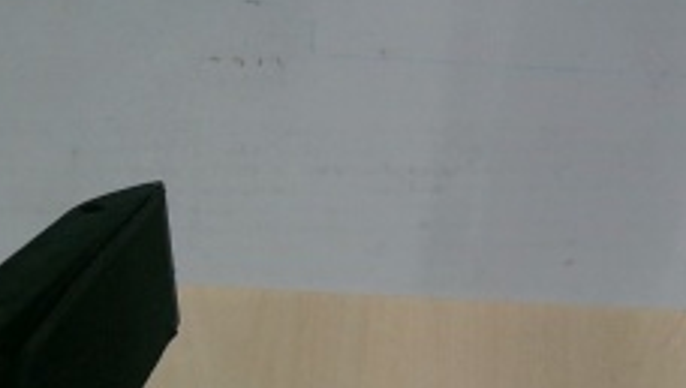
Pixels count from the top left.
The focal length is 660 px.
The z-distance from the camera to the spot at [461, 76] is 31 centimeters.
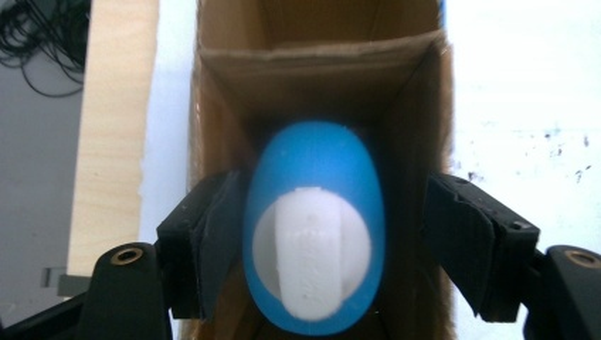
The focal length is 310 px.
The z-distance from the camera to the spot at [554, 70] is 28 centimeters.
